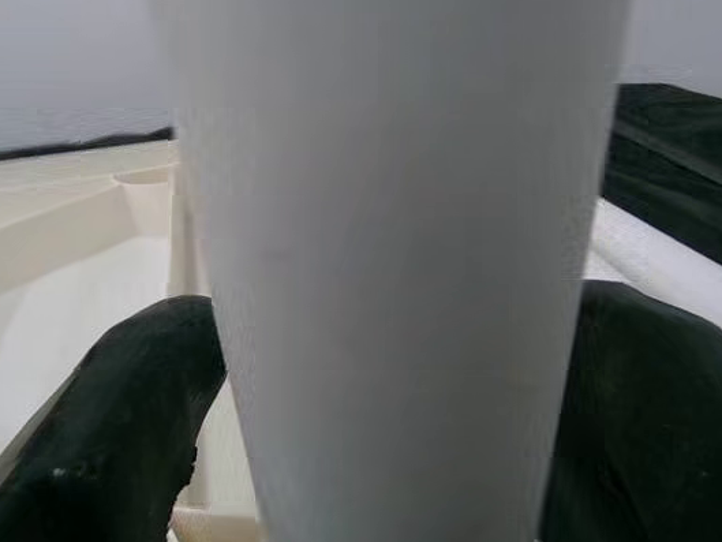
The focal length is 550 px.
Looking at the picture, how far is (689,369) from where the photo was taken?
2.57 inches

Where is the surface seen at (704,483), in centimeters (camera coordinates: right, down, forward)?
(3.6, 2.3, 6.0)

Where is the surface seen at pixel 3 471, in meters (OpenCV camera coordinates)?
(-0.037, 0.021, 0.056)

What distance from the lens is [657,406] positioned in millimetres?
66

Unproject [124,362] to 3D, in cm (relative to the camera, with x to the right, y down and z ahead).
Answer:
(-2.8, 1.1, 6.6)

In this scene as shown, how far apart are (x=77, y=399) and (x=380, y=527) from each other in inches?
1.39

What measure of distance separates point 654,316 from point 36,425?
0.075 meters

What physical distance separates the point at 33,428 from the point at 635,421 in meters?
0.069

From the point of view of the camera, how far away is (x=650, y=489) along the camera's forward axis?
0.212ft

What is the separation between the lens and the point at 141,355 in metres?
0.068

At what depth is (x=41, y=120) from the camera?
415mm

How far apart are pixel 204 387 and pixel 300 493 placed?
2.4 cm

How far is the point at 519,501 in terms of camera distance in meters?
0.065

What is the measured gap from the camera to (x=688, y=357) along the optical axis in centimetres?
6.6

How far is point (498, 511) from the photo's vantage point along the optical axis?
6.3cm

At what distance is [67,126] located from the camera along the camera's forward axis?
41.8 cm
